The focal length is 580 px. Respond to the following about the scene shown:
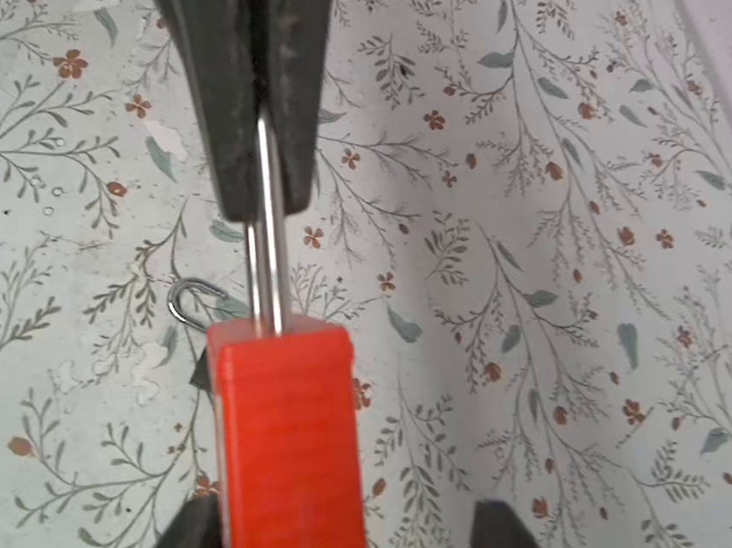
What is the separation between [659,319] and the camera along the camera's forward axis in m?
0.450

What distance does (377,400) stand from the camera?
1.156 feet

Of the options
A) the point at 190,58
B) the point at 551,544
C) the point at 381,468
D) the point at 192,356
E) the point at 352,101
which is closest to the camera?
the point at 190,58

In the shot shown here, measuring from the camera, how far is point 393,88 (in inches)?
16.58

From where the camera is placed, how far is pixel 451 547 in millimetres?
346

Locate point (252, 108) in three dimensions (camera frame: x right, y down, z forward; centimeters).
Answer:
(-1.8, -2.5, 8.9)

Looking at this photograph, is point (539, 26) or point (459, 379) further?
point (539, 26)

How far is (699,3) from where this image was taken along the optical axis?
1.979ft

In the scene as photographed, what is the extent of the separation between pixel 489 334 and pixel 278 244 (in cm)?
31.6

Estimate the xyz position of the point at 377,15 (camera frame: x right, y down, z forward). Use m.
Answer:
(0.009, -0.191, 0.435)

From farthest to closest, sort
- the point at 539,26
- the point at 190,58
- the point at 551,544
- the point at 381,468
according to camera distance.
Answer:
the point at 539,26 > the point at 551,544 > the point at 381,468 > the point at 190,58

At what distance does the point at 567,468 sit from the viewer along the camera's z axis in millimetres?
386

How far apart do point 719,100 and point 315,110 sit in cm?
60.2

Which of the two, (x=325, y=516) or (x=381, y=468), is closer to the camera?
(x=325, y=516)

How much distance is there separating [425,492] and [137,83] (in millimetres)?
290

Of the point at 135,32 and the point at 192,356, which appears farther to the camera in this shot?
the point at 135,32

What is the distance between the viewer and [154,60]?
35.9cm

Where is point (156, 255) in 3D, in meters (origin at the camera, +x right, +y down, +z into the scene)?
(-0.120, -0.011, 0.328)

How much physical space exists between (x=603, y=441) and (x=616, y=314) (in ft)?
0.285

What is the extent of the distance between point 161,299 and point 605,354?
0.994 ft

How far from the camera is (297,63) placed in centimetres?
8.7

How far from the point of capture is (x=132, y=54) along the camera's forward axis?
355 mm

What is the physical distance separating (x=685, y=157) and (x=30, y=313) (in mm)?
522
